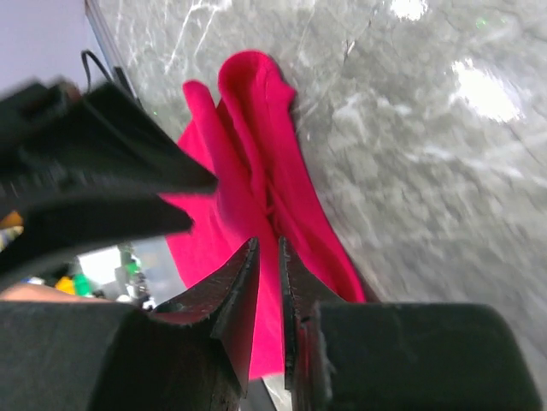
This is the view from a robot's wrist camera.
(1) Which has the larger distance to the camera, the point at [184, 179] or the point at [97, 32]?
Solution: The point at [97, 32]
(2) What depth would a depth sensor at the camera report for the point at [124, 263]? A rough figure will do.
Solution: Roughly 1001 millimeters
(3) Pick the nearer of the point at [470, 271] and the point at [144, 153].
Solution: The point at [470, 271]
